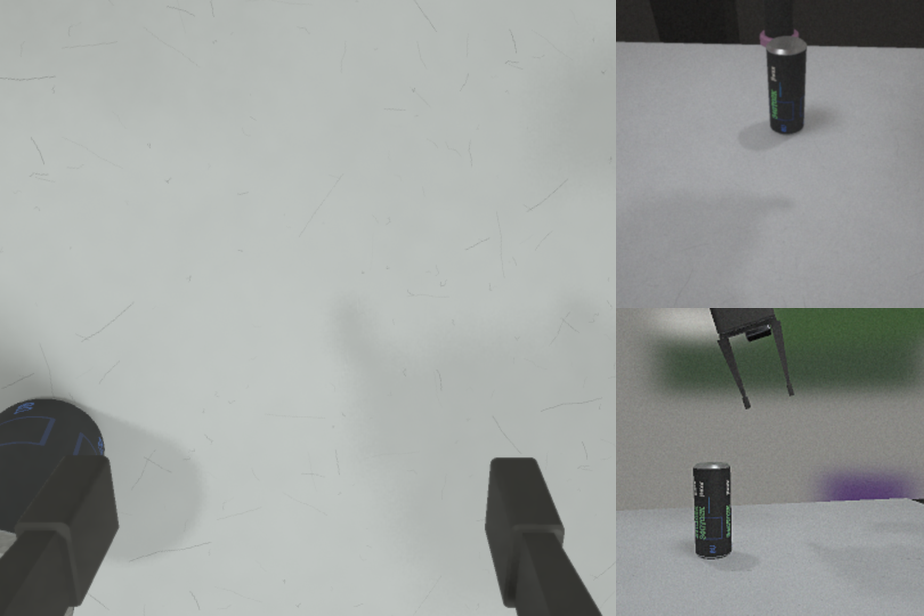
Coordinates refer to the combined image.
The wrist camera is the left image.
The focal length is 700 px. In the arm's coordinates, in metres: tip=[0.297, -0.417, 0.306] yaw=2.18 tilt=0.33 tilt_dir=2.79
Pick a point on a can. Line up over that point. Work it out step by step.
Can: at (13, 478)
Where the gripper would land: (211, 291)
Error right in the picture ≈ -0.073 m
Error up in the picture ≈ -0.045 m
Picture right, in the arm's axes = (cos(yaw), sin(yaw)) = (cos(2.18), sin(2.18)) = (-0.572, 0.820)
Picture up, in the arm's axes = (-sin(yaw), cos(yaw)) = (-0.820, -0.572)
Move = error right × picture right + error up × picture up = -0.073 × (-0.572, 0.820) + (-0.045) × (-0.820, -0.572) = (0.079, -0.034) m
Target = tip + move = (0.297, -0.417) + (0.079, -0.034) = (0.376, -0.451) m
Length of the move = √(0.079² + (-0.034)²) = 0.086 m
Lined up already (within 0.02 m)? 0.086 ≥ 0.02, so no
